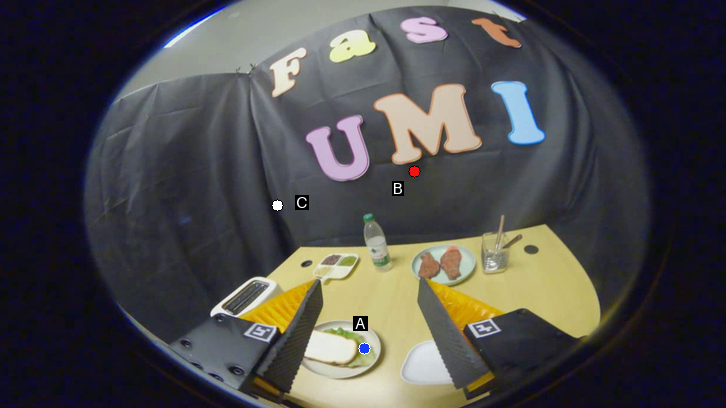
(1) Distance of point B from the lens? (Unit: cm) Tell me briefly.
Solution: About 70.4 centimeters from the camera.
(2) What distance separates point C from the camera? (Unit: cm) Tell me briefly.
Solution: Estimated at 97.8 centimeters.
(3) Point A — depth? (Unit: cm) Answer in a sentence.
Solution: I'd say 30.6 centimeters.
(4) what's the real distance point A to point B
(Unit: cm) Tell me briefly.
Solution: Somewhere around 67.0 centimeters.
